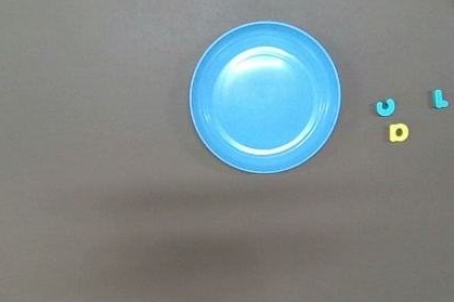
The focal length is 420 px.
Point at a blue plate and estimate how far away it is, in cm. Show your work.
Location: (266, 96)
Edges: (265, 22), (265, 173)
Apparent span = 173 − 22 = 151 px
Actual span ≈ 19.8 cm
Distance from the camera = focal length × actual span ÷ apparent span = 420 × 19.8 ÷ 151 = 55.1 cm
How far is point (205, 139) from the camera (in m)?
0.558
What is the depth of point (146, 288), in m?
0.615
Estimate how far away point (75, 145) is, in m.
0.582
